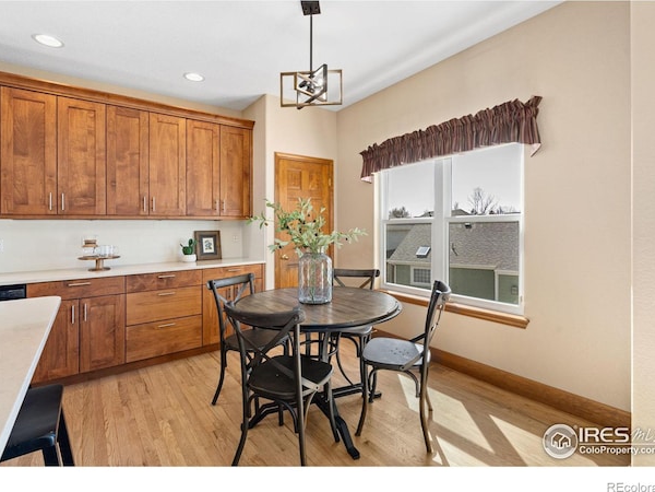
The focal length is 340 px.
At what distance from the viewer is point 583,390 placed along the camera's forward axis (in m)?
2.26

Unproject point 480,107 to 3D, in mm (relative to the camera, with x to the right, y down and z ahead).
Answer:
(1271, -1145, 2801)

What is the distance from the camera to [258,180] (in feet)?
13.2

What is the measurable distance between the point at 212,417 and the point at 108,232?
7.70 feet

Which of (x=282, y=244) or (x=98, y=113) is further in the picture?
(x=98, y=113)

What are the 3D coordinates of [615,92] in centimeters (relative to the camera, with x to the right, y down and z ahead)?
(177, -95, 208)

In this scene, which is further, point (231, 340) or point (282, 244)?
point (231, 340)

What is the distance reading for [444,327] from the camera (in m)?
3.14

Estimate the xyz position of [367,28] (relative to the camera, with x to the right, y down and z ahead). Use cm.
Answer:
(31, -167, 261)

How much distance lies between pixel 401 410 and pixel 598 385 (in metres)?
1.28

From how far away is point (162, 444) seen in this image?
6.65 feet

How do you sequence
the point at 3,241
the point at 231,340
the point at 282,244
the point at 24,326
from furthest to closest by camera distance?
the point at 3,241
the point at 231,340
the point at 282,244
the point at 24,326

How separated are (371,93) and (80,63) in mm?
2861

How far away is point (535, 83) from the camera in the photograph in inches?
96.8

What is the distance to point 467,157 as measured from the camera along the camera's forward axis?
3.07 m

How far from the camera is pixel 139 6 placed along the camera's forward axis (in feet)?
7.57

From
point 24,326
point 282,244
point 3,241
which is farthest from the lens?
point 3,241

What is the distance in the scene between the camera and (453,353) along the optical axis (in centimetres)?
307

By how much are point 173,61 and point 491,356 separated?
149 inches

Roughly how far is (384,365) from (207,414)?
50.9 inches

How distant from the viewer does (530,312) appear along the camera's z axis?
2543 mm

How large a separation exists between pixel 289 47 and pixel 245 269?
2211mm
